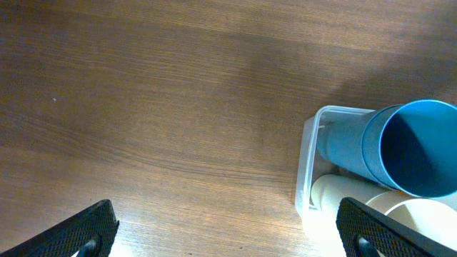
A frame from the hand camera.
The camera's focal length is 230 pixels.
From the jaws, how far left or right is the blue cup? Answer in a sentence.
The side-to-side move that centers the gripper on the blue cup is 21.3 centimeters right.
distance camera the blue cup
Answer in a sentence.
The camera is separated from the blue cup by 29.8 centimeters.
